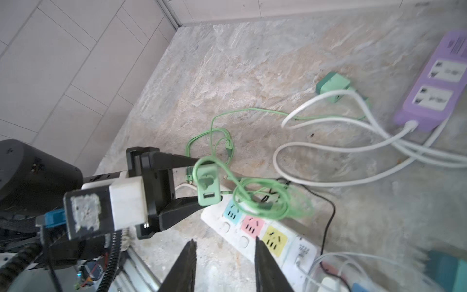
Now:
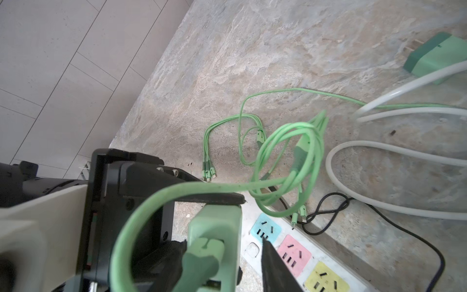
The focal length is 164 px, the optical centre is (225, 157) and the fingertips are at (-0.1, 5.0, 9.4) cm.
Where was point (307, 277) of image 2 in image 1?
[262, 238]
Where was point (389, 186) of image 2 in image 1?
[312, 170]
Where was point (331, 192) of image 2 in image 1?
[277, 178]
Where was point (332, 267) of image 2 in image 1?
[277, 227]
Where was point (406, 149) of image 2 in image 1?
[319, 145]
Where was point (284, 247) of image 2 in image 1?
[247, 220]
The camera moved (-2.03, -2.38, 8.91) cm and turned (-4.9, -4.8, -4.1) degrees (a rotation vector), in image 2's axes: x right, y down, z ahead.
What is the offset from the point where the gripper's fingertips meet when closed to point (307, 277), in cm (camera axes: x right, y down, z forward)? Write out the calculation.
Match in image 1: (262, 238)
Lens distortion: small
Corrected for the turn = (262, 238) rotated by (4.9, 4.8, 4.1) degrees = (270, 226)
Parallax in y = 226 − 277 = -51 px
Pixels from centre = 226 − 157 = 69 px
Depth = (focal length × move down − pixels from centre × move ahead) ÷ parallax = (164 × (-2.38) − 69 × 8.91) ÷ (-51) = (-390.32 − 614.79) ÷ (-51) = -1005.11 ÷ (-51) = 19.7 cm
Right of the camera ≈ 10.0 cm
Down from the camera ≈ 13.5 cm
Offset = (right, down, depth) − fingertips = (10.0, 13.5, 19.7) − (-0.1, 5.0, 9.4) = (10.1, 8.5, 10.3) cm
Between the fingers? no
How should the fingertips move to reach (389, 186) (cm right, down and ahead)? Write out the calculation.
Match in image 1: (312, 170)
Lens distortion: small
Corrected for the turn = (312, 170) rotated by (4.9, 4.8, 4.1) degrees = (329, 163)
Parallax in x = 329 − 389 = -60 px
Pixels from centre = 329 − 225 = 104 px
Depth = (focal length × move right − pixels from centre × move ahead) ÷ parallax = (164 × (-2.03) − 104 × 8.91) ÷ (-60) = (-332.92 − 926.64) ÷ (-60) = -1259.56 ÷ (-60) = 21.0 cm
Right of the camera ≈ 21.2 cm
Down from the camera ≈ 3.4 cm
Offset = (right, down, depth) − fingertips = (21.2, 3.4, 21.0) − (-0.1, 5.0, 9.4) = (21.3, -1.6, 11.6) cm
Between the fingers? no
